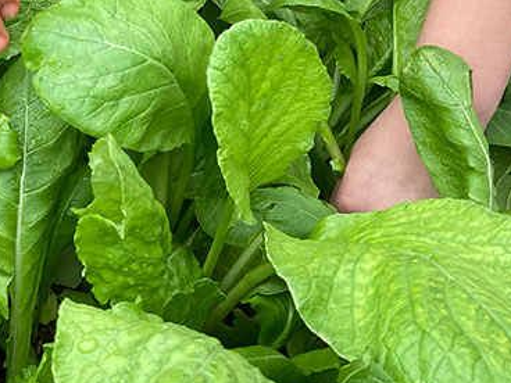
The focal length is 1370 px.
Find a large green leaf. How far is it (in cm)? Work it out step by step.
Position in the image: (22, 206)
Opposite edges: (11, 369), (22, 64)
Apparent span = √((22 - 11)² + (369 - 64)²) = 305 px
True span ≈ 15.9 cm
Distance from the camera = focal length × true span / apparent span = 1370 × 15.9 / 305 = 71.4 cm
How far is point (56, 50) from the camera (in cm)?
66.4
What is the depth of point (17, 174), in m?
0.71
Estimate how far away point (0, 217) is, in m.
0.71
